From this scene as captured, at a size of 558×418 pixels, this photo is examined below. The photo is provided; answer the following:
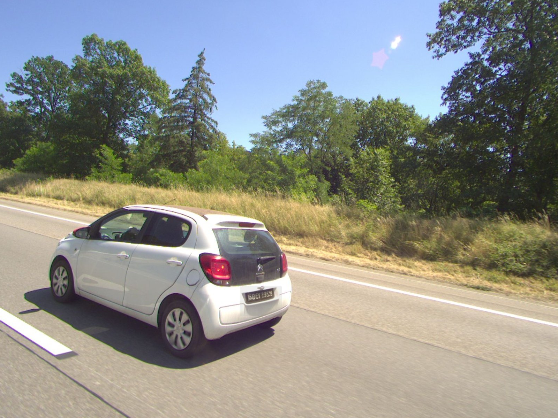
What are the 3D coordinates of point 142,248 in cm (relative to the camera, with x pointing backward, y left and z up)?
(-369, 145, -41)

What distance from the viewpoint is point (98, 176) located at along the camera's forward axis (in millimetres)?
39914

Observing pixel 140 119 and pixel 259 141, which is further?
pixel 140 119

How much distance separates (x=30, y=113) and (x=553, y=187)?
65533 millimetres

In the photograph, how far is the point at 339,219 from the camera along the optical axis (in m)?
17.6

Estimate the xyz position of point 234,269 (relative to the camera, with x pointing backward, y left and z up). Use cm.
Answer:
(-314, 41, -54)

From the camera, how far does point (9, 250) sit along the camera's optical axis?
8.12 meters

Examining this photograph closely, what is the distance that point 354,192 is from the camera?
25.1 m

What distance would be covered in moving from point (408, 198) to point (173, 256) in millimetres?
28465

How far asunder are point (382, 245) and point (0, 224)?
14992 mm

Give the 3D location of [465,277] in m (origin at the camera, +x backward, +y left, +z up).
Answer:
(-12.13, -6.70, -2.38)

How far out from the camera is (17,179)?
3842 cm

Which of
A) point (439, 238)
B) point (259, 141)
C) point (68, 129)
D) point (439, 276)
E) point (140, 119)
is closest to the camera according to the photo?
point (439, 276)

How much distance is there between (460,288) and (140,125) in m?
40.3

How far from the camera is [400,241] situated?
14.8 metres

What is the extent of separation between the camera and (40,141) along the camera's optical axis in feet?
180

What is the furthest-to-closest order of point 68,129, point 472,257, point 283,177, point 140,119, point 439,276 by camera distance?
point 140,119, point 68,129, point 283,177, point 472,257, point 439,276

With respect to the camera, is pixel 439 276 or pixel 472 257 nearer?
pixel 439 276

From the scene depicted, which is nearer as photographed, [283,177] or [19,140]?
[283,177]

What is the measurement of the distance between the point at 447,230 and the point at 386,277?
492cm

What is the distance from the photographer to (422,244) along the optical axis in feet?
46.9

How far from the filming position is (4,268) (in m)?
6.30

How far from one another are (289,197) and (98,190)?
16656 millimetres
